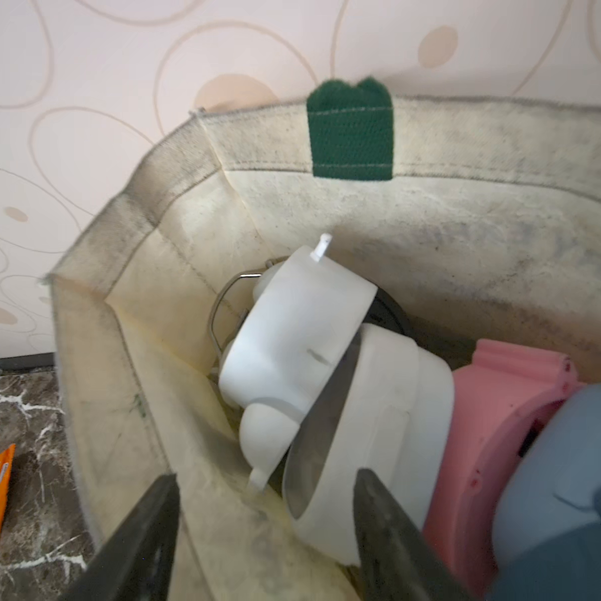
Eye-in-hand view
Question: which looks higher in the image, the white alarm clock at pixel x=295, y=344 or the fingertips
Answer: The white alarm clock at pixel x=295, y=344.

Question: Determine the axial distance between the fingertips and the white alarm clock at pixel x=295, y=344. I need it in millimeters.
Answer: ~56 mm.

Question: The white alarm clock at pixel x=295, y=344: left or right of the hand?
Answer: Right.

